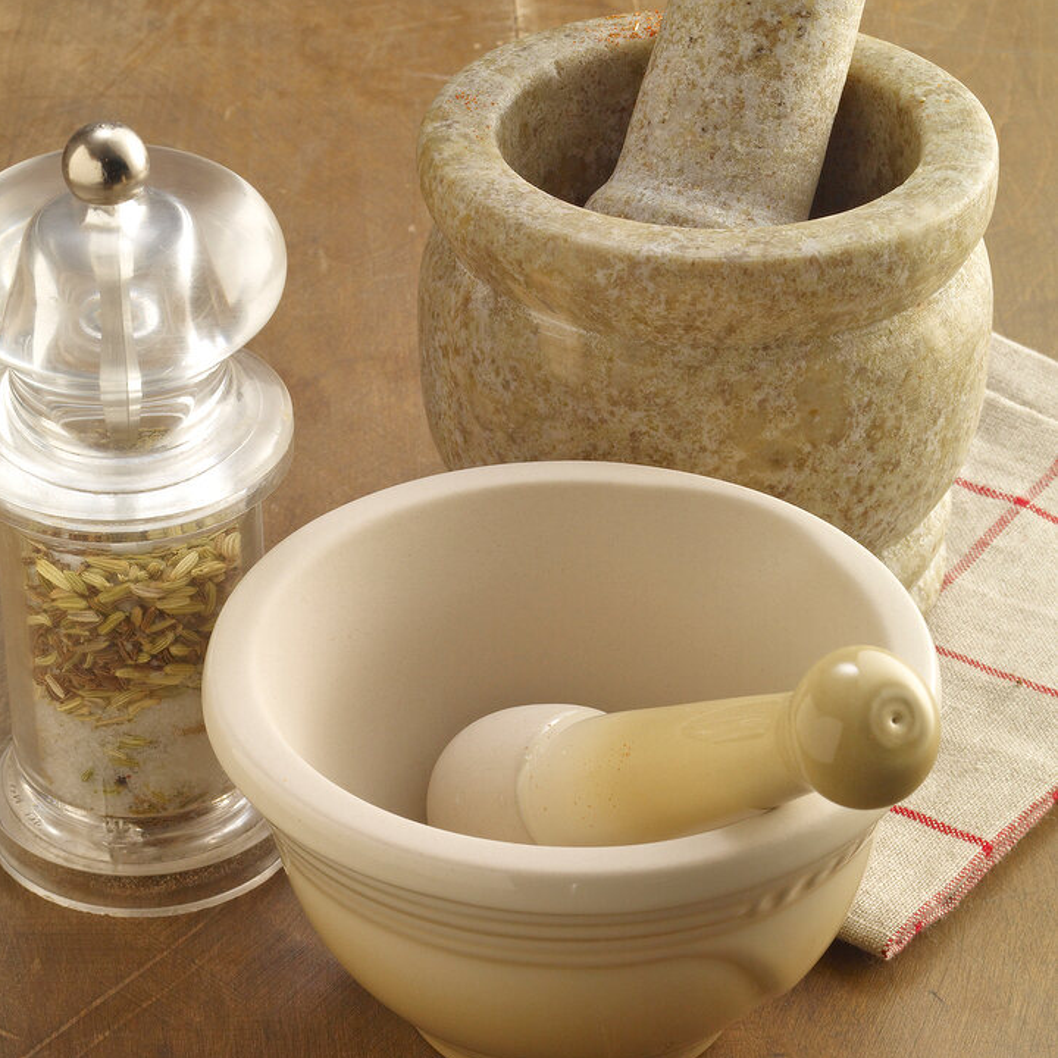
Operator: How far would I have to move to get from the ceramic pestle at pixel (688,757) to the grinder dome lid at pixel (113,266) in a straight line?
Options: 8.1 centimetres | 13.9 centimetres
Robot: 13.9 centimetres
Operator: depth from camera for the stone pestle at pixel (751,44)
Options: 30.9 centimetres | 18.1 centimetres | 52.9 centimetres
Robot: 52.9 centimetres
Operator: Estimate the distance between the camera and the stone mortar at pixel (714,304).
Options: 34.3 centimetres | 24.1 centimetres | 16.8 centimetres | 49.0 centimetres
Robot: 49.0 centimetres
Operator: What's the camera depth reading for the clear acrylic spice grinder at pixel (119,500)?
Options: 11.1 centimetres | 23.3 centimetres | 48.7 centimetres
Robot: 48.7 centimetres
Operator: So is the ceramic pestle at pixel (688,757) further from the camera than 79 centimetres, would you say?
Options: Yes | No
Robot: No
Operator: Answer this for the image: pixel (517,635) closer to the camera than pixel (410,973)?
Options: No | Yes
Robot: No
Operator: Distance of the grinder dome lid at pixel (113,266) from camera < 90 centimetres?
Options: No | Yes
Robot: Yes
